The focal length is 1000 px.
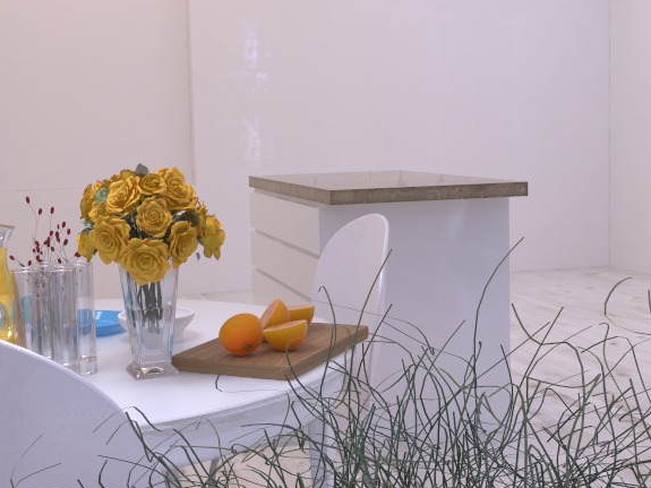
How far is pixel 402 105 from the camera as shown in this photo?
6.67m

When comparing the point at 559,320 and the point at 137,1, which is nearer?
the point at 559,320

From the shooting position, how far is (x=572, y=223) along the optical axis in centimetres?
712

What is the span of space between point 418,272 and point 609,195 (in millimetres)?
4305

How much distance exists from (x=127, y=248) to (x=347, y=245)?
0.77m

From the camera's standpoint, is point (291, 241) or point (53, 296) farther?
point (291, 241)

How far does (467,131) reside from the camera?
682 centimetres

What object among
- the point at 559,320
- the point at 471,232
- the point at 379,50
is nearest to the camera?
the point at 471,232

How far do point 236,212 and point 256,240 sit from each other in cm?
240

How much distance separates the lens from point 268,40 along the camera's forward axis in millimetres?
6370

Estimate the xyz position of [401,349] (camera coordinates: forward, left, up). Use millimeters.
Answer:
(3268, -245, -340)

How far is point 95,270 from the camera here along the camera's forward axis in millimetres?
6211

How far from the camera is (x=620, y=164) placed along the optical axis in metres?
7.02

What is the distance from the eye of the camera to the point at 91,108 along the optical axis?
20.5 ft

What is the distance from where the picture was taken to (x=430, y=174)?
150 inches

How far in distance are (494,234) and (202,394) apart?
196 cm

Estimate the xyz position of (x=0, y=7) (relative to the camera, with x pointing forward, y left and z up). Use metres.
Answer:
(6.02, 1.98, 1.44)

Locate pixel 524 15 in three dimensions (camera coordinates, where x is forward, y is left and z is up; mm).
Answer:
(6854, -1359, 1562)

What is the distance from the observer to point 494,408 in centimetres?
339

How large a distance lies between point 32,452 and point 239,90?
5513 millimetres

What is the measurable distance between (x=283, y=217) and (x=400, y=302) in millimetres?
588

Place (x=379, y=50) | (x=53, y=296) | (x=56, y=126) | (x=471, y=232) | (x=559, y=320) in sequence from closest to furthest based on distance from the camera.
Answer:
(x=53, y=296), (x=471, y=232), (x=559, y=320), (x=56, y=126), (x=379, y=50)
